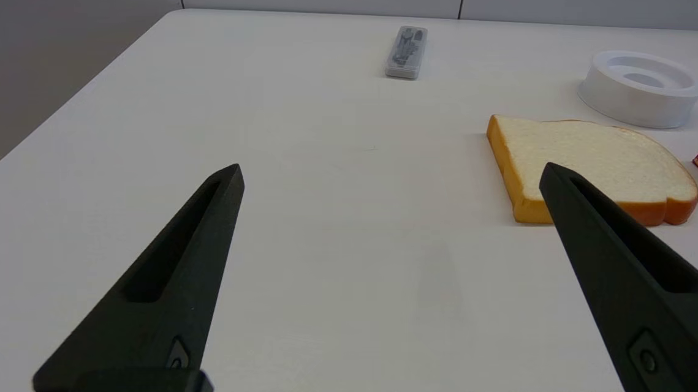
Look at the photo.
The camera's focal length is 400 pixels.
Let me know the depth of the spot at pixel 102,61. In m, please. approximately 0.628 meters
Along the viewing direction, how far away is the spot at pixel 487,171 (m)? approximately 0.300 meters
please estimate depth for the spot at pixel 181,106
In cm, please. approximately 36.6 centimeters
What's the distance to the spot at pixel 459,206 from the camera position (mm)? approximately 271 millimeters
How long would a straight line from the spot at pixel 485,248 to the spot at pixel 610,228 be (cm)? approximately 15.7 centimeters
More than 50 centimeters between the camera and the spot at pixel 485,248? no
